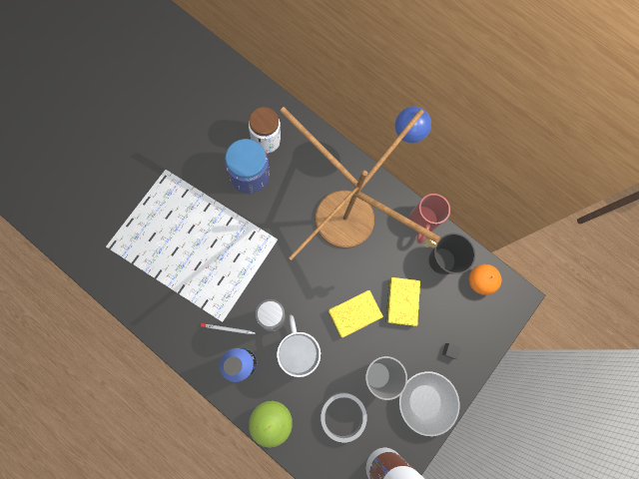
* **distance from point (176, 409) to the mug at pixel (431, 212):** 129.9 centimetres
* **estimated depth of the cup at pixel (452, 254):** 102.1 centimetres
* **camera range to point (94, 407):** 175.2 centimetres
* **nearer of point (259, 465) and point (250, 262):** point (250, 262)
